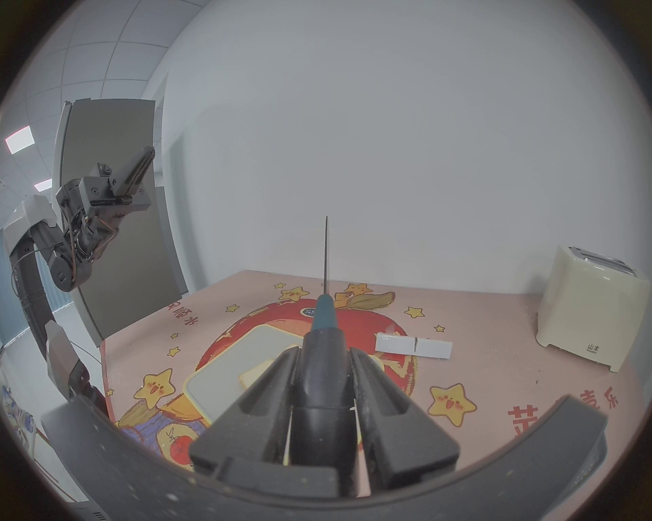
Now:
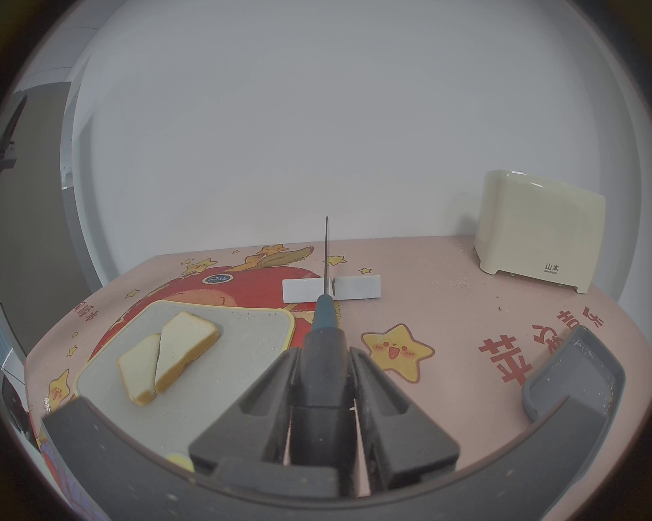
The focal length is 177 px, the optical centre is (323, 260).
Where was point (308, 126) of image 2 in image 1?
[400, 182]
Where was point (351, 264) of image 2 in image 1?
[428, 320]
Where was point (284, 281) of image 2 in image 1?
[378, 334]
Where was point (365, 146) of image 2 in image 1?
[452, 206]
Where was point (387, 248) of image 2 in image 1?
[460, 305]
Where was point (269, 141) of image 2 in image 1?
[363, 192]
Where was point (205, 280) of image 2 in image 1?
[302, 311]
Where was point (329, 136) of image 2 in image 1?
[419, 194]
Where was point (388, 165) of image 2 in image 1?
[471, 224]
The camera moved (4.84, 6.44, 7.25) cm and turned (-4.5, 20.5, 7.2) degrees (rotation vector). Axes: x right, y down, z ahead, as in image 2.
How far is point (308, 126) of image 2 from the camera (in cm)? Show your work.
In image 1: (400, 182)
Lens distortion: too large to triangulate
Depth ≈ 32.7 cm
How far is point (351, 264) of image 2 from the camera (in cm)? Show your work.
In image 1: (428, 320)
Lens distortion: too large to triangulate
Depth ≈ 29.9 cm
